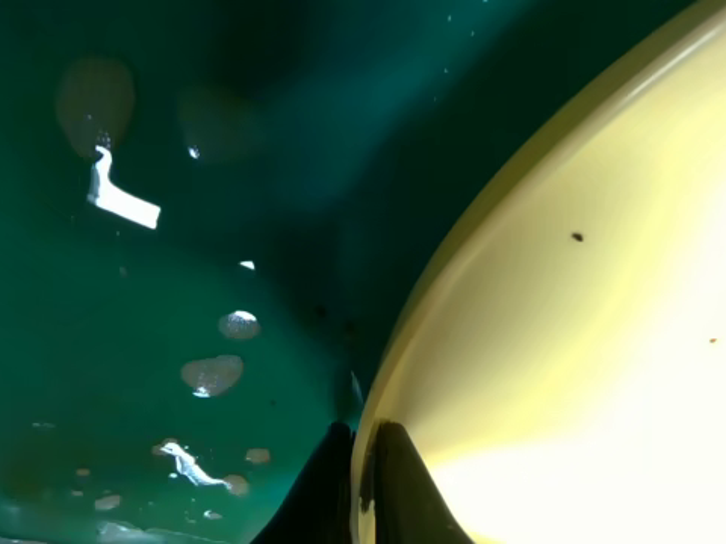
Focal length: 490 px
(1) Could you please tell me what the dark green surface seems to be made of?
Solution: It seems to be made of smooth, glossy plastic.
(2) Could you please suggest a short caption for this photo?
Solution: Gripper at a dish's rim
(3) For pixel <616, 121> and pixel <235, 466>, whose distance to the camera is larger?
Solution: Pixel <235, 466>
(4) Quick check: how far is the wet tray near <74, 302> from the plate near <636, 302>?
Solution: 102 millimeters
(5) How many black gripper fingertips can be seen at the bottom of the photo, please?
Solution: There are two black fingertips.
